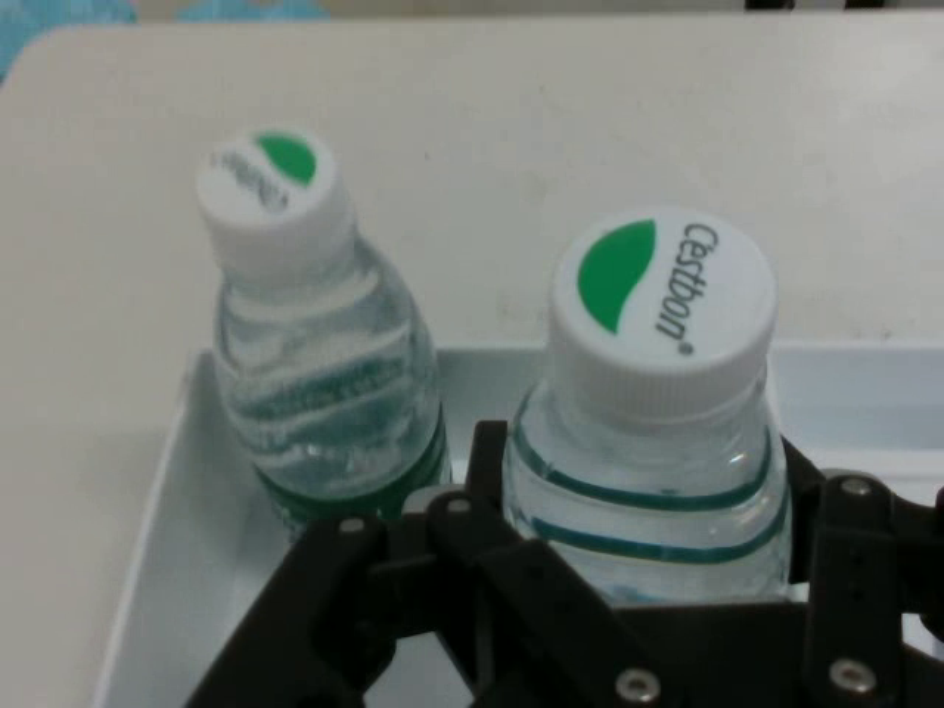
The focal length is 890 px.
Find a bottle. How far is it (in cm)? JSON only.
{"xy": [326, 357], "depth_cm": 21.4}
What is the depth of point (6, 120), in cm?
51.4
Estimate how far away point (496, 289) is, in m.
0.419
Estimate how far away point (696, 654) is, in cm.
10.9
